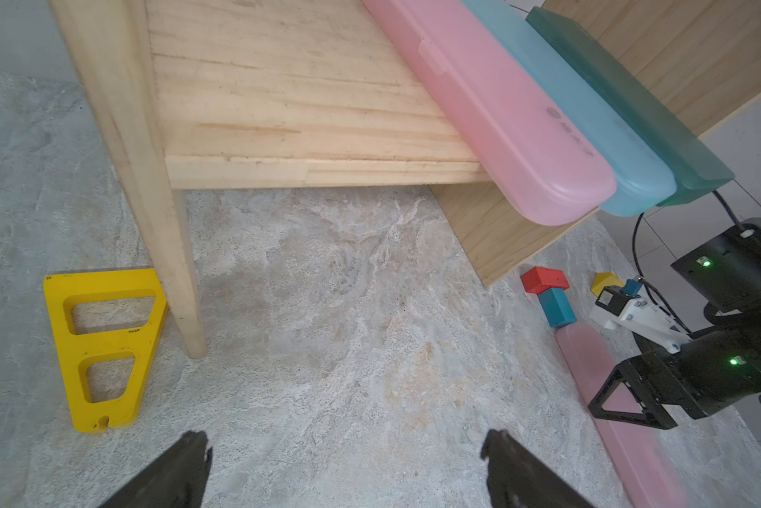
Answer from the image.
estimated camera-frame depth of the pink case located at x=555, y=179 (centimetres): 14.5
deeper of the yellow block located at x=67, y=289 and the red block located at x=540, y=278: red block
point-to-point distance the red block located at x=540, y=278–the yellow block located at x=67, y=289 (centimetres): 56.2
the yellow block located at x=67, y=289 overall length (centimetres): 12.4
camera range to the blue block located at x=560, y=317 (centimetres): 42.7
